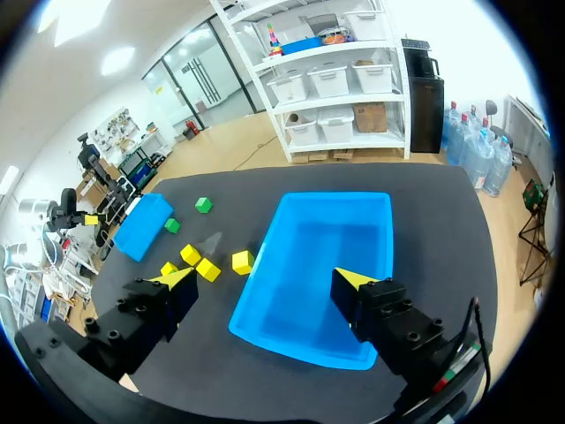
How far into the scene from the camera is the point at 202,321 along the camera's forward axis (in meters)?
0.277

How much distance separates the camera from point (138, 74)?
10.765 ft

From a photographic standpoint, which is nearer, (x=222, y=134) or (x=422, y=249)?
(x=422, y=249)

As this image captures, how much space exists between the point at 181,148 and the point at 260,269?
4455 mm

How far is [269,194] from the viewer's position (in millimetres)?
442

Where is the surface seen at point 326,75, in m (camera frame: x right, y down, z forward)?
(0.384, -0.919, 1.036)

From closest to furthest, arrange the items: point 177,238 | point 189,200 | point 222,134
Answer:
point 177,238 < point 189,200 < point 222,134

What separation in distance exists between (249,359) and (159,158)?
195.22 inches

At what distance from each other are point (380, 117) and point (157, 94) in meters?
5.372

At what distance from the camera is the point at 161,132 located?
14.600 feet

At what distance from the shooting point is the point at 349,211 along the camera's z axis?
0.274 metres

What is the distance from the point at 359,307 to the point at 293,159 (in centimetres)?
177.4

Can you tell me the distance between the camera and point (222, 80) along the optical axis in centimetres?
309.1

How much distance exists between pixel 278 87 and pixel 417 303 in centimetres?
152.8

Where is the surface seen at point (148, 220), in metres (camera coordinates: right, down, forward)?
(-0.375, 0.043, 0.482)

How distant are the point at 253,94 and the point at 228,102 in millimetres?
657

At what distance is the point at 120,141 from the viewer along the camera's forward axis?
11.850 ft

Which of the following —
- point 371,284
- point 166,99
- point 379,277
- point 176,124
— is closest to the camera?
point 371,284

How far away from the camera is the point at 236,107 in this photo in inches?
138.00

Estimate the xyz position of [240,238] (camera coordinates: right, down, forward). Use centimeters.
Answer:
(-6.5, 6.7, 38.5)

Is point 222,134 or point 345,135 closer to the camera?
point 345,135

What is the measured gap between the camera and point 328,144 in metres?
1.493
